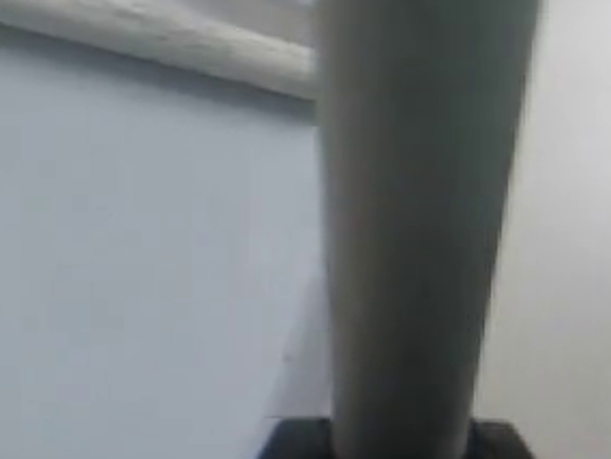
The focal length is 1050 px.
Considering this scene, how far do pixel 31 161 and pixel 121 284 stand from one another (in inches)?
1.52

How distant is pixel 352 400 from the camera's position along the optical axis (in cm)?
9.5

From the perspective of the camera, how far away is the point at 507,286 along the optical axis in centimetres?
33.0

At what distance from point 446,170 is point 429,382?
0.98 inches

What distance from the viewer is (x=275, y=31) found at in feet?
1.025

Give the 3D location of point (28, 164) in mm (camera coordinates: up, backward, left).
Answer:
(17, -277, 70)

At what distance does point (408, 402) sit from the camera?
9.2 cm

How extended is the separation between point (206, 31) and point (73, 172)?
57 mm

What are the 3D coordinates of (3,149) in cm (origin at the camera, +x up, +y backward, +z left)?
(2.0, -27.5, 7.6)

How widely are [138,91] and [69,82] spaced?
18 mm

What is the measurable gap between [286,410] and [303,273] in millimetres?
39

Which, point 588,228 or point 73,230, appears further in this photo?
point 588,228

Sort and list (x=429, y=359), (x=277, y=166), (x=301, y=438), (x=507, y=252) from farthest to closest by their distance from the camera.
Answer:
(x=507, y=252), (x=277, y=166), (x=301, y=438), (x=429, y=359)

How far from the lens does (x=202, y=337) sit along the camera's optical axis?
28.5 centimetres

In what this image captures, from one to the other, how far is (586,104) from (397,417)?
28.6cm

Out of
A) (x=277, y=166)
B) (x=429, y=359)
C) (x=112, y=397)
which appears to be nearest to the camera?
(x=429, y=359)

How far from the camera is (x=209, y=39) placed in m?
0.302

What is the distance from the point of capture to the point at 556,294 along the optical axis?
1.105 ft

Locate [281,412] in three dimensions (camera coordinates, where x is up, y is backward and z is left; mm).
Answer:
(-50, -289, 6)

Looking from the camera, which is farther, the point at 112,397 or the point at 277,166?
the point at 277,166

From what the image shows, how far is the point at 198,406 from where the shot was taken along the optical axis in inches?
11.05

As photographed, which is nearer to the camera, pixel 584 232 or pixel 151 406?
pixel 151 406

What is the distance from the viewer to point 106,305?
0.277 metres
